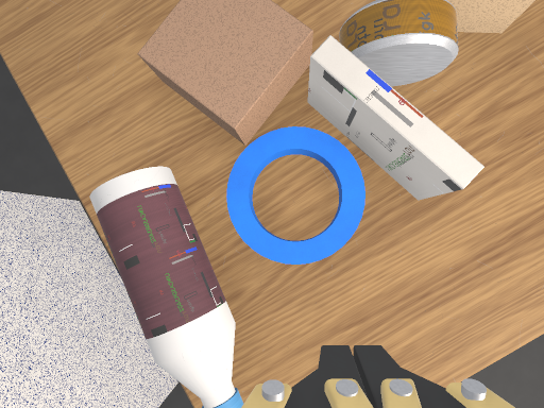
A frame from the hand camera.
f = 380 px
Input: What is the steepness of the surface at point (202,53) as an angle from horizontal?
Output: 0°.
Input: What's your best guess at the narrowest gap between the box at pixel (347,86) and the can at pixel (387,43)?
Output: 0.8 centimeters.
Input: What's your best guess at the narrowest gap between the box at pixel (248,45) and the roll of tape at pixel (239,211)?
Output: 0.8 centimeters.
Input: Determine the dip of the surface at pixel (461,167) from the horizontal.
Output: 0°.
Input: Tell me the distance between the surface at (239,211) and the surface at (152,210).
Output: 6.9 centimeters.
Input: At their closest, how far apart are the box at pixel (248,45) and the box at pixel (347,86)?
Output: 1.9 centimeters.
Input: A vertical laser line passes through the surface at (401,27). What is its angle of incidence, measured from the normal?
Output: 10°.
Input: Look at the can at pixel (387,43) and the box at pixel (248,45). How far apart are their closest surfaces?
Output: 2.1 centimeters.
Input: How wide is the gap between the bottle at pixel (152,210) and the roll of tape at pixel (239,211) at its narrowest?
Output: 2.9 centimeters.
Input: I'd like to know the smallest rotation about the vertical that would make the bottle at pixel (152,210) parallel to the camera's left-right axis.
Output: 66°.
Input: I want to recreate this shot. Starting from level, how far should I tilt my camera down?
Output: 84°.
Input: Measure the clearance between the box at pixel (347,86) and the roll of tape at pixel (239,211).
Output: 1.3 centimeters.
